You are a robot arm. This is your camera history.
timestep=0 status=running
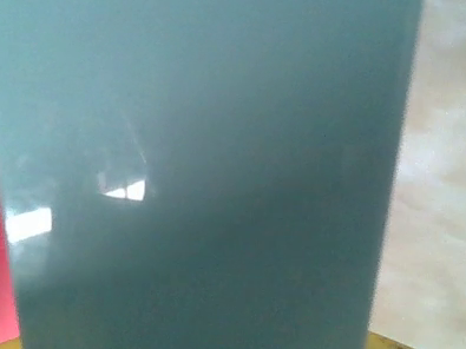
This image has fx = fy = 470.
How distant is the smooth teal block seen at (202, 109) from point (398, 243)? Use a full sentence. distance from point (398, 243) to the smooth teal block seen at (202, 109) is roughly 0.272 metres
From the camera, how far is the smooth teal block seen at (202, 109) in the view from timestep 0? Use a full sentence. The camera sees the smooth teal block seen at (202, 109) in the view from timestep 0 at a depth of 0.048 metres.
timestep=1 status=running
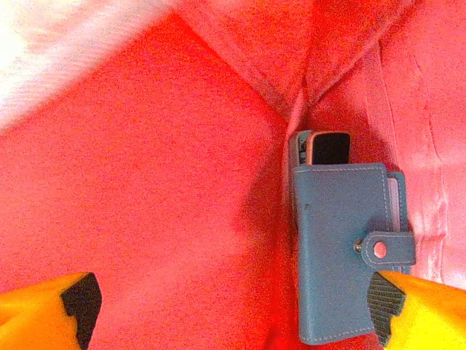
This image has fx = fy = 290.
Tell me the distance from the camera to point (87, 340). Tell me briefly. Along the camera's viewing axis, point (87, 340) is 0.088 metres out.
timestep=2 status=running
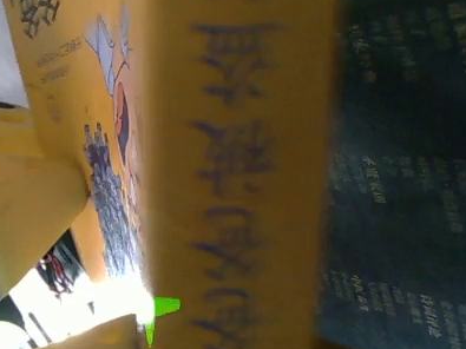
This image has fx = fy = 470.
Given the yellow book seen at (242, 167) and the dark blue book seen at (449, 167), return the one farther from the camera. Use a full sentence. For the yellow book seen at (242, 167) versus the dark blue book seen at (449, 167), the deeper object is the dark blue book.
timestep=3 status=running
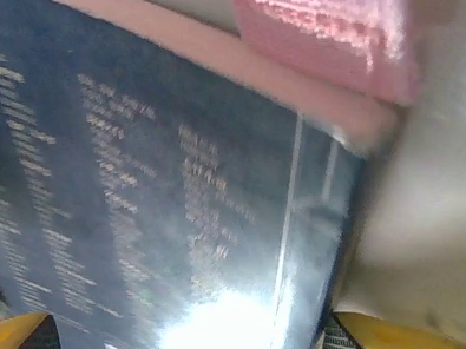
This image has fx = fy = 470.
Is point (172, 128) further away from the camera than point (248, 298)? no
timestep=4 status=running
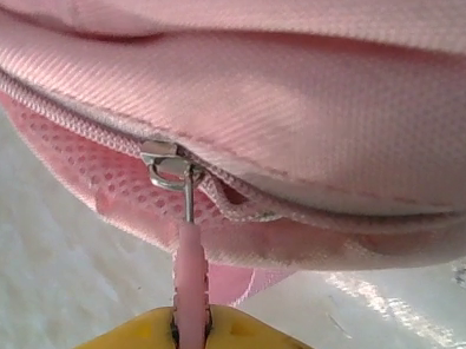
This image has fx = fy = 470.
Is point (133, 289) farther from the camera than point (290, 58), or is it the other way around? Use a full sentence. Between point (133, 289) and point (290, 58), the one lying at greater depth is point (133, 289).
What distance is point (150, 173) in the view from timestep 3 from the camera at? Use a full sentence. The image puts point (150, 173) in the view from timestep 3 at a depth of 0.102 metres.
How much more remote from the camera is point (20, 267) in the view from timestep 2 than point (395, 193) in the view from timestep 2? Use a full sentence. The distance from the camera to point (20, 267) in the view from timestep 2 exceeds that to point (395, 193) in the view from timestep 2 by 0.034 metres.
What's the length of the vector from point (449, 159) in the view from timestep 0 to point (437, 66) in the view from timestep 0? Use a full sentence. The straight-line distance between point (449, 159) in the view from timestep 0 and point (437, 66) in the view from timestep 0 is 0.059 metres.
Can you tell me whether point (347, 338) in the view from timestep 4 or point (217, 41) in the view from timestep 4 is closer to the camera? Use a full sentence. Out of point (347, 338) in the view from timestep 4 and point (217, 41) in the view from timestep 4, closest to the camera is point (217, 41) in the view from timestep 4.
